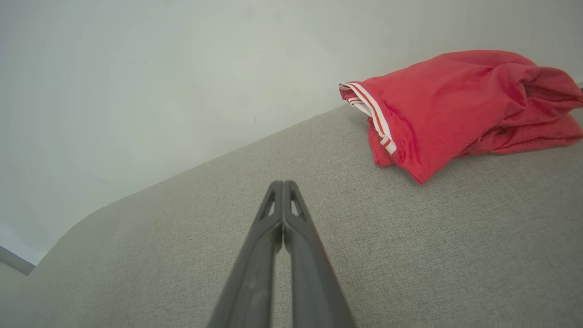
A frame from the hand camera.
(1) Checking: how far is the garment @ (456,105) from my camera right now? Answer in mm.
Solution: roughly 206 mm
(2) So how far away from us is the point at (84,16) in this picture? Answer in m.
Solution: roughly 0.442 m
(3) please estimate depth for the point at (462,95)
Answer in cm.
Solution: roughly 21.3 cm
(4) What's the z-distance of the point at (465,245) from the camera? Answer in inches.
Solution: roughly 6.5 in
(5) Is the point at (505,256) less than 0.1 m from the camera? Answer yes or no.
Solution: no
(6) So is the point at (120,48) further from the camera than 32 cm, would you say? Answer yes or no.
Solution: yes
